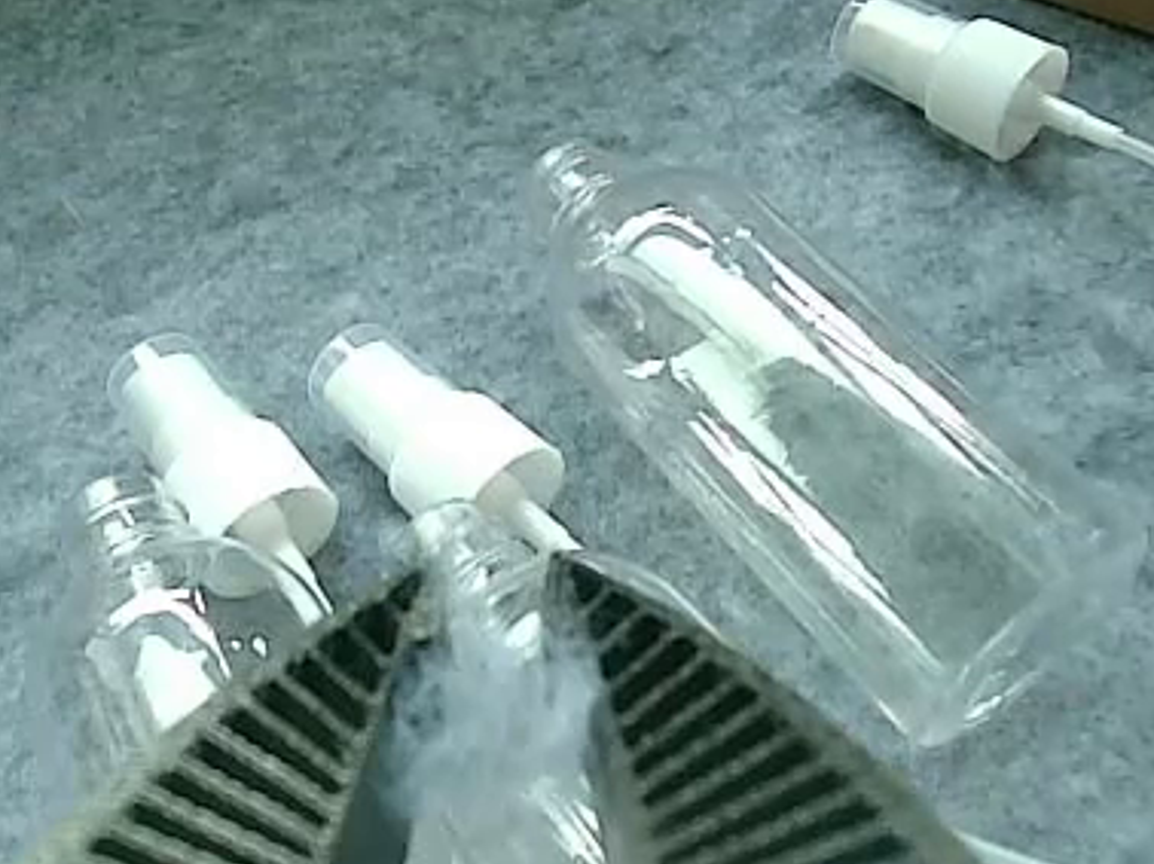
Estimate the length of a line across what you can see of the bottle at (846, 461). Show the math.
Physical span ≈ 12.1 cm
Edge pixels: (543, 158), (1042, 657)
Apparent span = √((1042 − 543)² + (657 − 158)²) = 706 px
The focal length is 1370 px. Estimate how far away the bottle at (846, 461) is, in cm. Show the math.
Depth = focal length × physical span ÷ apparent span = 1370 × 12.1 ÷ 706 = 23.5 cm
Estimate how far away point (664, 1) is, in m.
0.306
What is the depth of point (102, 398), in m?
0.247
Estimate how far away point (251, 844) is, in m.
0.095
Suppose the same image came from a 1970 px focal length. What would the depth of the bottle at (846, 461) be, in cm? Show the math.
Depth = focal length × physical span ÷ apparent span = 1970 × 12.1 ÷ 706 = 33.8 cm
